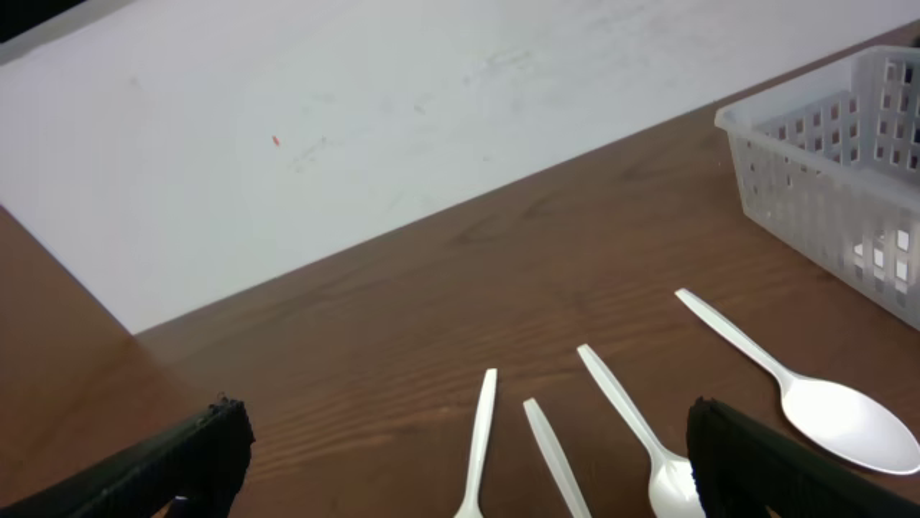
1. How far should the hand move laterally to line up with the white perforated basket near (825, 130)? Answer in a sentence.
The lateral move that lines the hand up with the white perforated basket is 276 mm to the right.
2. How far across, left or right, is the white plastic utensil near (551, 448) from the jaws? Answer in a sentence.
The side offset from the fingertips to the white plastic utensil near (551, 448) works out to 52 mm to the right.
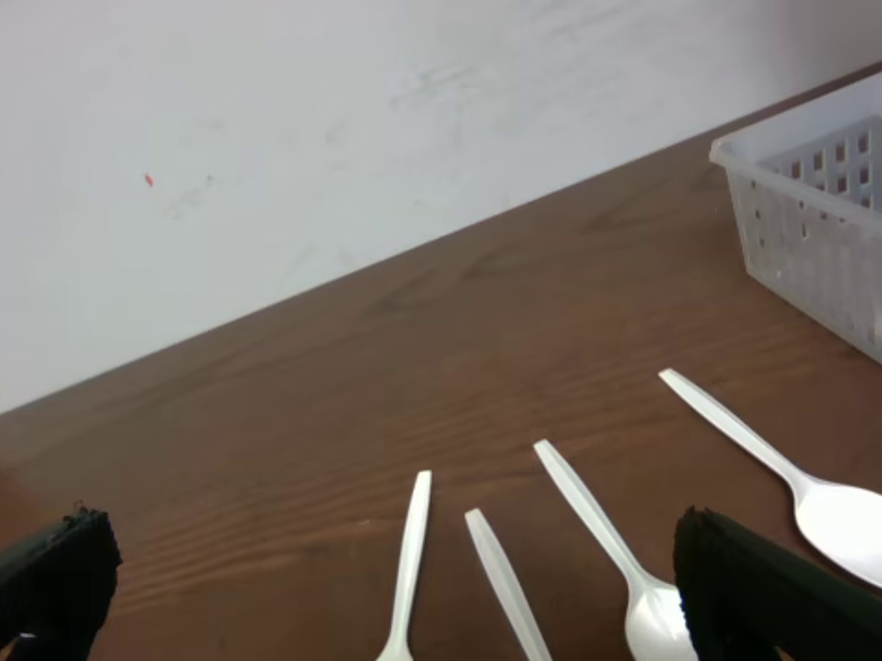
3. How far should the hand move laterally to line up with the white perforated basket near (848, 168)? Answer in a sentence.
The lateral move that lines the hand up with the white perforated basket is 274 mm to the right.
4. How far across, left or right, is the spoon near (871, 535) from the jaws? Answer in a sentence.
The side offset from the fingertips to the spoon near (871, 535) works out to 180 mm to the right.
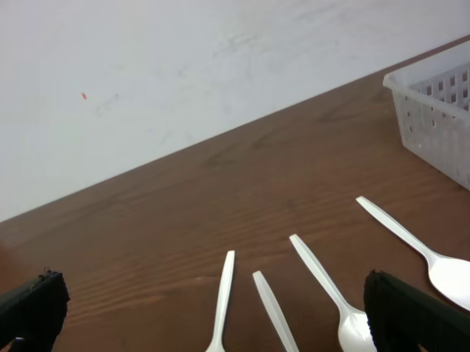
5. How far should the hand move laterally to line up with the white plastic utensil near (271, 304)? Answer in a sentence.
The lateral move that lines the hand up with the white plastic utensil near (271, 304) is 52 mm to the right.
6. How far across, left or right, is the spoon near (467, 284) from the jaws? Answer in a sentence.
The side offset from the fingertips to the spoon near (467, 284) works out to 180 mm to the right.
